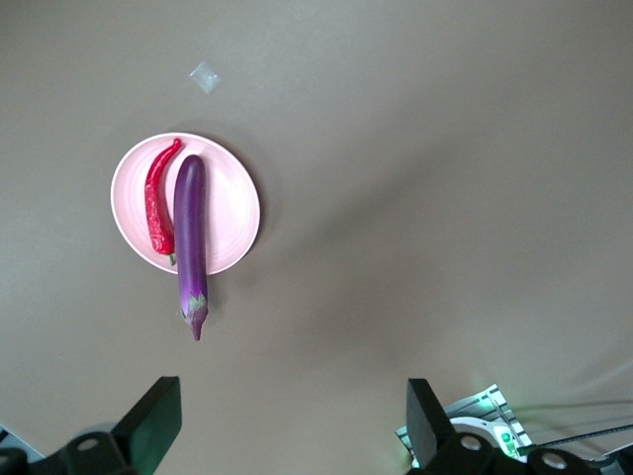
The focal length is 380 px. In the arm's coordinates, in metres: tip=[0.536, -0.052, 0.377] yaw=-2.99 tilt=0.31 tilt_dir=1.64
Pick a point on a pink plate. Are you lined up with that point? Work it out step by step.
Pink plate: at (233, 203)
Going straight down, the gripper lands at: (318, 177)
Gap right in the image ≈ -0.117 m
Gap up in the image ≈ -0.034 m
Image right, in the arm's axes = (cos(yaw), sin(yaw)) = (cos(-2.99), sin(-2.99)) = (-0.989, -0.151)
Image up, in the arm's axes = (-sin(yaw), cos(yaw)) = (0.151, -0.989)
Move = gap right × image right + gap up × image up = -0.117 × (-0.989, -0.151) + (-0.034) × (0.151, -0.989) = (0.111, 0.051) m
New position = tip + move = (0.536, -0.052) + (0.111, 0.051) = (0.647, -0.001) m
Distance to move = √(0.111² + 0.051²) = 0.122 m
Lined up (within 0.02 m)? 0.122 ≥ 0.02, so no
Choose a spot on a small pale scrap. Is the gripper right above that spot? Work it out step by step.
Small pale scrap: at (203, 74)
Going straight down, the gripper lands at: (318, 177)
Gap right in the image ≈ -0.141 m
Gap up in the image ≈ 0.131 m
Image right, in the arm's axes = (cos(yaw), sin(yaw)) = (cos(-2.99), sin(-2.99)) = (-0.989, -0.151)
Image up, in the arm's axes = (-sin(yaw), cos(yaw)) = (0.151, -0.989)
Move = gap right × image right + gap up × image up = -0.141 × (-0.989, -0.151) + 0.131 × (0.151, -0.989) = (0.159, -0.108) m
New position = tip + move = (0.536, -0.052) + (0.159, -0.108) = (0.695, -0.160) m
Distance to move = √(0.159² + (-0.108)²) = 0.192 m
Lined up (within 0.02 m)? 0.192 ≥ 0.02, so no
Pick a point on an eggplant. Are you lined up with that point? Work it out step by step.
Eggplant: at (190, 195)
Going straight down, the gripper lands at: (318, 177)
Gap right in the image ≈ -0.161 m
Gap up in the image ≈ -0.010 m
Image right, in the arm's axes = (cos(yaw), sin(yaw)) = (cos(-2.99), sin(-2.99)) = (-0.989, -0.151)
Image up, in the arm's axes = (-sin(yaw), cos(yaw)) = (0.151, -0.989)
Move = gap right × image right + gap up × image up = -0.161 × (-0.989, -0.151) + (-0.010) × (0.151, -0.989) = (0.158, 0.034) m
New position = tip + move = (0.536, -0.052) + (0.158, 0.034) = (0.694, -0.018) m
Distance to move = √(0.158² + 0.034²) = 0.162 m
Lined up (within 0.02 m)? 0.162 ≥ 0.02, so no
